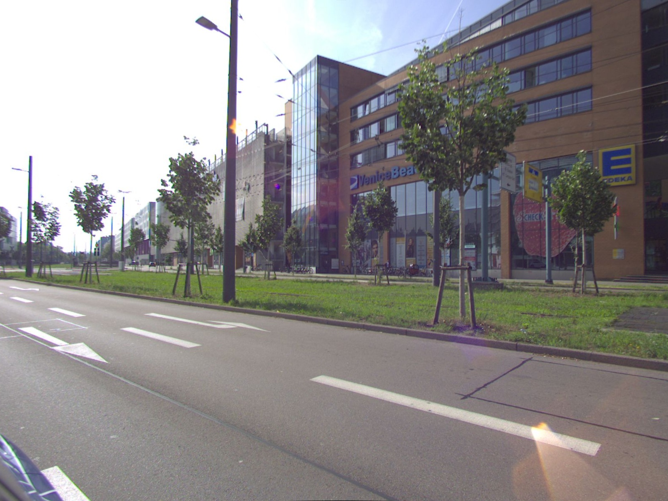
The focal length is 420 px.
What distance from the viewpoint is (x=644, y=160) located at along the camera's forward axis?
34.1 metres

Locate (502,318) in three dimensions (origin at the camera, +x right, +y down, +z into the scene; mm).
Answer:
(4264, 1667, 10409)

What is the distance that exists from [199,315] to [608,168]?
3388 cm

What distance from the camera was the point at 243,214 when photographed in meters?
75.6

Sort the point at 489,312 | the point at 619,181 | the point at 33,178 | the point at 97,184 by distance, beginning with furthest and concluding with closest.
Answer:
the point at 33,178 → the point at 619,181 → the point at 97,184 → the point at 489,312

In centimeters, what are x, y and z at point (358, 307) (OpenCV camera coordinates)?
(84, 183, 1391)

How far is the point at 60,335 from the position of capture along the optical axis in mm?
8457

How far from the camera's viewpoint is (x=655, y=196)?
5796cm

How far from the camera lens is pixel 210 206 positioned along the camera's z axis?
16.7m

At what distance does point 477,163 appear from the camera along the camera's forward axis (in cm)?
802

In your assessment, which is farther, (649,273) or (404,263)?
(404,263)

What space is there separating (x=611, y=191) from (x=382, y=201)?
462 inches

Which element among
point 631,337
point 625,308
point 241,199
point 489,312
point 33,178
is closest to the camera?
point 631,337

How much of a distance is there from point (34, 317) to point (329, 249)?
47492mm

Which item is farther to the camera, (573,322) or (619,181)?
(619,181)

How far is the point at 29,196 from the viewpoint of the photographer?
34173 millimetres

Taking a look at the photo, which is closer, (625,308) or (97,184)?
(625,308)

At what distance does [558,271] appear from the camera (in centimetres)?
3523

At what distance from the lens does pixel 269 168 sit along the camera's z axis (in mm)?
70706

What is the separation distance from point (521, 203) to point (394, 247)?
51.2ft

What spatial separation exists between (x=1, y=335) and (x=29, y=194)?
3162 centimetres

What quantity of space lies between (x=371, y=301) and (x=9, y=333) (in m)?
11.5

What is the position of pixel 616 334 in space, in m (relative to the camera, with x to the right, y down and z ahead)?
(5.61, 1.62, 8.12)
